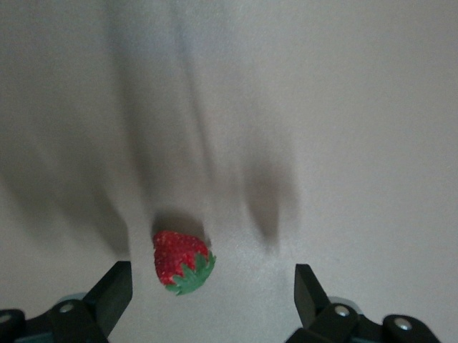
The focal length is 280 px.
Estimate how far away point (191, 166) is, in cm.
15.3
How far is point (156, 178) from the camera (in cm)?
15.2
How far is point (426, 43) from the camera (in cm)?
15.1
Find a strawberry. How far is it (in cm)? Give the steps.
Position in the image: (183, 260)
Edge pixels: (154, 264), (214, 259)
Size in pixels = sqrt((214 - 154)**2 + (264 - 259)**2) = 60 px
True size ~ 3.1 cm
Distance from the camera = focal length * true size / size in pixels = 280 * 3.1 / 60 = 14.5 cm
